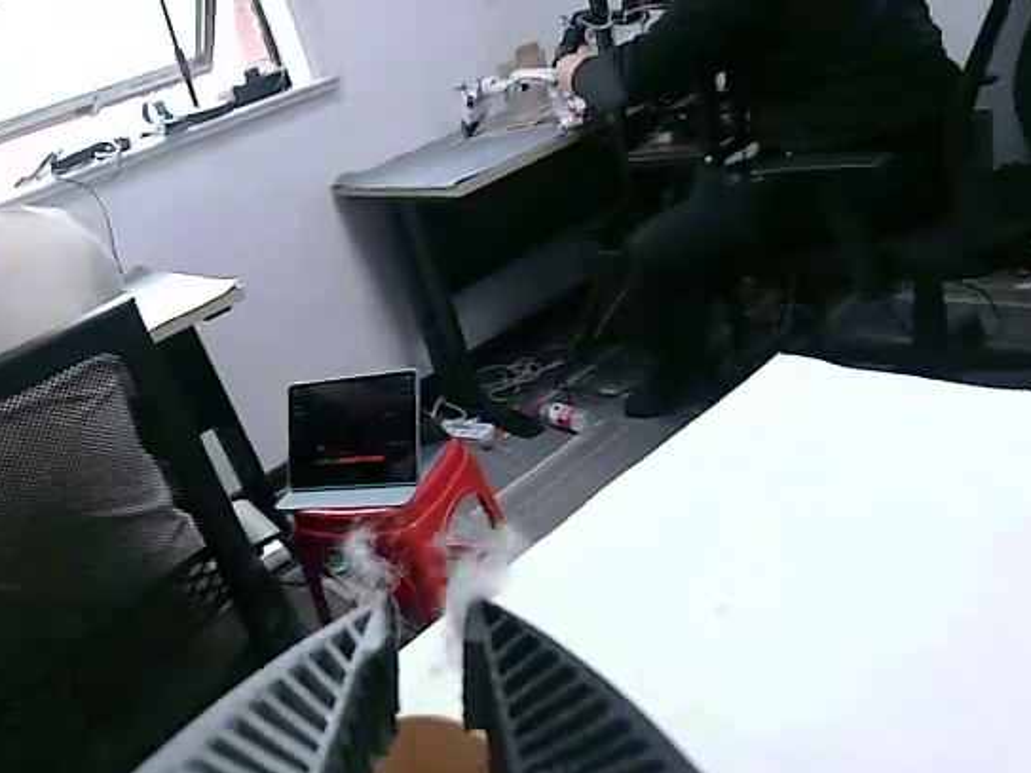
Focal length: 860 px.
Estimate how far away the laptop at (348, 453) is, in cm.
140.9
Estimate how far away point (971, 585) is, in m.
0.49
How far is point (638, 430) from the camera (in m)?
2.16
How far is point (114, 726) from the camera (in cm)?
80.3
